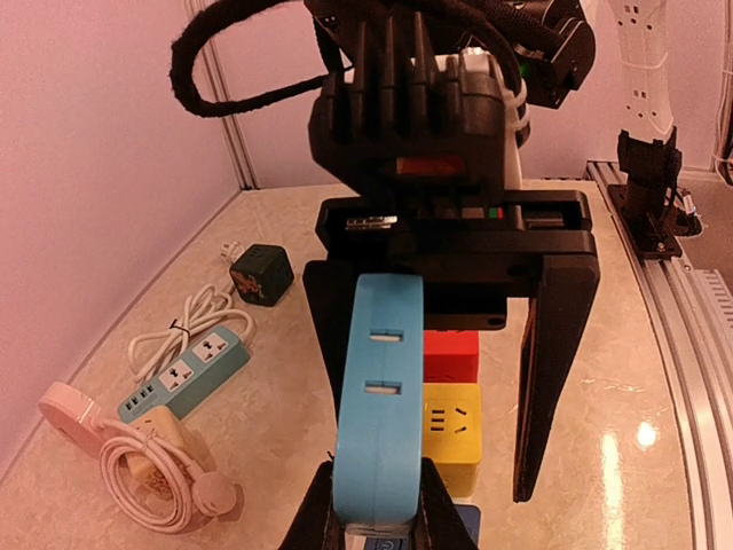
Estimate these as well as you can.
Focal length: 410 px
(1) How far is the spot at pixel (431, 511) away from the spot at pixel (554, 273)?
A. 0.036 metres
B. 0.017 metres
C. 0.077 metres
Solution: C
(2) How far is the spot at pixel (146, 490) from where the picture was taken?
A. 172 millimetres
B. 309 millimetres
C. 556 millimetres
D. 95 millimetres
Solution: B
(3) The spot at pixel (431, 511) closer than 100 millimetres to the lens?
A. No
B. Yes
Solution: B
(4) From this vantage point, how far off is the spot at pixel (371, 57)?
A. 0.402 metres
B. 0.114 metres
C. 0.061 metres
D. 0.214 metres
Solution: C
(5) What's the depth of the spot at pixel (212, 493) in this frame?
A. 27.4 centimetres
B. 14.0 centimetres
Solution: A
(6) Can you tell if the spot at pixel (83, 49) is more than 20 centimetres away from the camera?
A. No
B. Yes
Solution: B
